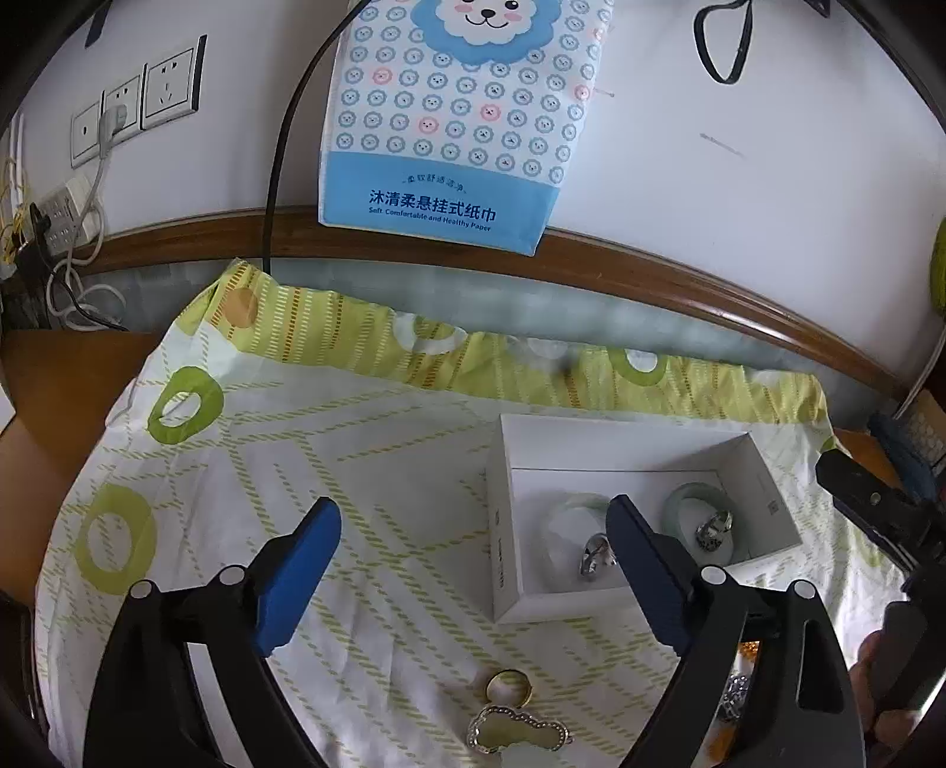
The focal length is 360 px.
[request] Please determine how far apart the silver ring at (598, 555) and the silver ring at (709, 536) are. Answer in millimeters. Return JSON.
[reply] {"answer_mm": 81}
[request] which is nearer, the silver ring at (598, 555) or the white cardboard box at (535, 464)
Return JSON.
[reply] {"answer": "silver ring"}
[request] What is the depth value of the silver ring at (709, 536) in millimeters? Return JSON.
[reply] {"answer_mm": 179}
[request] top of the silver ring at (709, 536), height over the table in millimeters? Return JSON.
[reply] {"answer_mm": 19}
